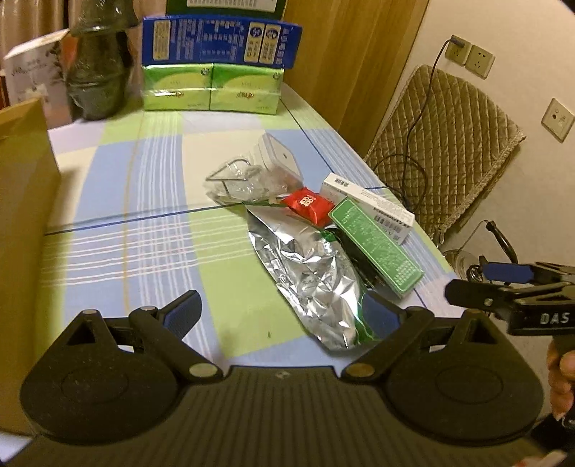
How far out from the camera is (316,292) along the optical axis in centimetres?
22.5

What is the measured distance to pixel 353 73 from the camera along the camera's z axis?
2.395ft

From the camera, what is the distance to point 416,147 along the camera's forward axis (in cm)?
74.7

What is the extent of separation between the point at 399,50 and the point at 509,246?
2.344 ft

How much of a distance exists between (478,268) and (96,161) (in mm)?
811

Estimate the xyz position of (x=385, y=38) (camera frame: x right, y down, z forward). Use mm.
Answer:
(333, -612, 659)

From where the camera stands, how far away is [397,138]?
0.805m

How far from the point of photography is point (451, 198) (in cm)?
66.3

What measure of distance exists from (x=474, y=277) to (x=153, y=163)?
0.706 m

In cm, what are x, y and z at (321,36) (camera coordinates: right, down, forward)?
(10.6, -53.0, 59.6)

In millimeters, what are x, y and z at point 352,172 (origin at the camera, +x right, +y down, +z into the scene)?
(113, -90, 418)

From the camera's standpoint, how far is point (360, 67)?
0.722m

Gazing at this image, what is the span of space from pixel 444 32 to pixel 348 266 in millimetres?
890

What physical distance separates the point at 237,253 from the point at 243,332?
86mm

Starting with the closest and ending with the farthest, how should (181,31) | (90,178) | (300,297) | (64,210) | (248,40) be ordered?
1. (300,297)
2. (64,210)
3. (90,178)
4. (181,31)
5. (248,40)

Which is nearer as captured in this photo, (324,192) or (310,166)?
(324,192)

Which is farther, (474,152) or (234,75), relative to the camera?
(474,152)

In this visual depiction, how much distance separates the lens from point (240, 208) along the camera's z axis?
1.040ft

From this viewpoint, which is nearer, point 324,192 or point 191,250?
point 191,250

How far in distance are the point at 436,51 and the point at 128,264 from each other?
993 mm

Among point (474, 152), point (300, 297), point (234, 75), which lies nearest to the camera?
point (300, 297)

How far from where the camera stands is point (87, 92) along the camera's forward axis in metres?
0.330

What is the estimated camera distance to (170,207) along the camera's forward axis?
11.66 inches
